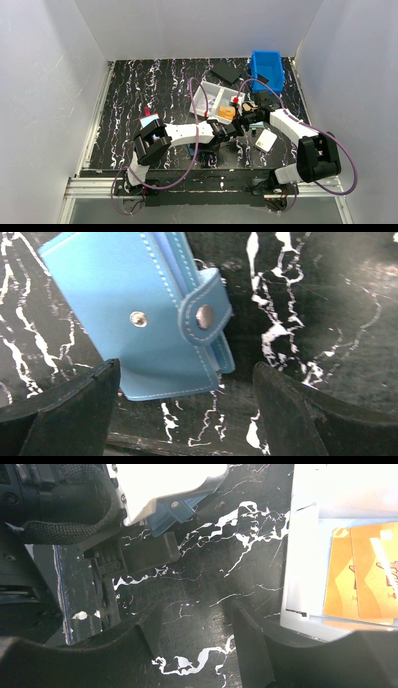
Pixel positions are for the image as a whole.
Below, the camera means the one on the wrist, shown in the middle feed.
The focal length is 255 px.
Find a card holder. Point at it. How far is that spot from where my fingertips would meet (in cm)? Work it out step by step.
Where the fingertips would meet: at (185, 367), depth ≈ 14.9 cm
Card holder: at (139, 305), depth ≈ 12.7 cm
Ahead = object depth - fingertip depth = 12.7 - 14.9 = -2.2 cm
Right of the fingertips ≈ -2.3 cm
Down from the fingertips ≈ -3.3 cm
Distance = sqrt(ahead^2 + right^2 + down^2) = sqrt((-2.2)^2 + (-2.3)^2 + (-3.3)^2) = 4.6 cm
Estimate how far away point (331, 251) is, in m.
0.114
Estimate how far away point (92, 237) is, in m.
0.116
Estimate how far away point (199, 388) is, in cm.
14.2
